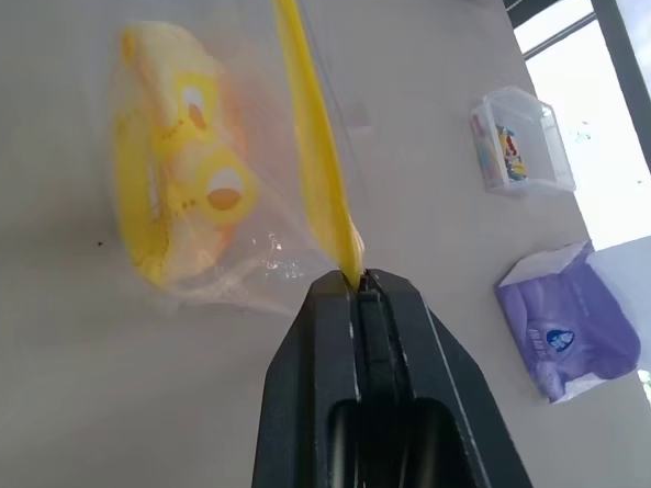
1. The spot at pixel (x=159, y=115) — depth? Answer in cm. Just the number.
15.1
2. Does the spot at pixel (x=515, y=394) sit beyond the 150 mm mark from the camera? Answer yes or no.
yes
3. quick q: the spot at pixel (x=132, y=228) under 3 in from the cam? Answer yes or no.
no
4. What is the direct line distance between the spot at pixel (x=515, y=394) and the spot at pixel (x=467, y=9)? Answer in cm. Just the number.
43.4
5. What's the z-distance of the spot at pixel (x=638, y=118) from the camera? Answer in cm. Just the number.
67.3
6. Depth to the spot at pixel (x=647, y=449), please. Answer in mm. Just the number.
503
